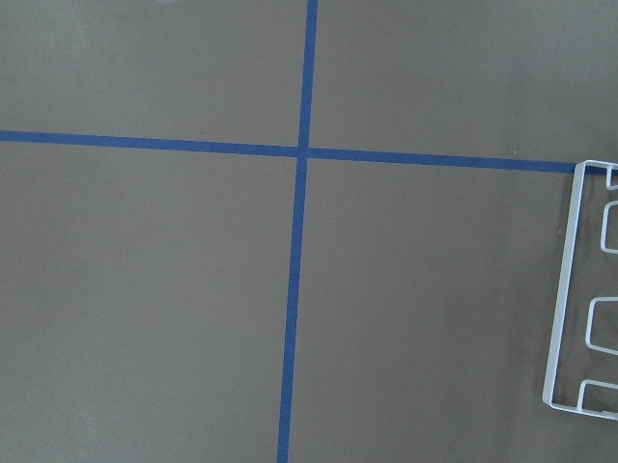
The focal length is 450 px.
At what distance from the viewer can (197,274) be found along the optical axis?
42.6 centimetres

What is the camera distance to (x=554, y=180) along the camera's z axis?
0.426 metres

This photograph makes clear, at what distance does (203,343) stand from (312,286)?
0.116 meters

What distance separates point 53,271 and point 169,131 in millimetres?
173

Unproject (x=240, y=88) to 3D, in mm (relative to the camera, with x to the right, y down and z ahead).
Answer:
(-66, -141, 435)

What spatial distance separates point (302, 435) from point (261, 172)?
25.0 cm

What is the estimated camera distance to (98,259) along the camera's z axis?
0.427m

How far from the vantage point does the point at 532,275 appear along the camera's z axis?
0.420 meters

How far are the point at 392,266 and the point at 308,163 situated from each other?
0.127 m

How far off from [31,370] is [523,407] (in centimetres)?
46.2

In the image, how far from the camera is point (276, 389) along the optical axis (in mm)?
419

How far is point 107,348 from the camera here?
0.423 metres

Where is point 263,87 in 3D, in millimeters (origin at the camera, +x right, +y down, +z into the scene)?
(-45, -142, 435)

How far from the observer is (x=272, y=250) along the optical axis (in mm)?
426

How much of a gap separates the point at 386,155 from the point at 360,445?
272 mm

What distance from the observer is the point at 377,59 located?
1.426ft

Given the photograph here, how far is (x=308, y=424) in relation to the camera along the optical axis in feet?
1.366

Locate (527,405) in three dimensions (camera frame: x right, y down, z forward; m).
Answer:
(0.202, 0.160, 0.414)
